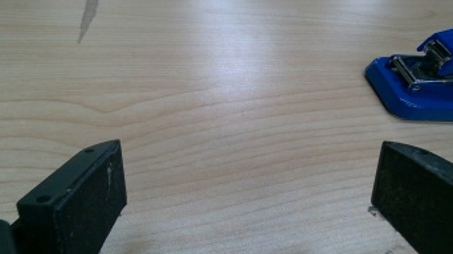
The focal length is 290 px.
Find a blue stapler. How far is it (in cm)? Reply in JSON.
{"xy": [439, 86], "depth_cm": 16.6}
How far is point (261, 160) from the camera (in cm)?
14.1
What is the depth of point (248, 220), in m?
0.12
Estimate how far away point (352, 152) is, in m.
0.15
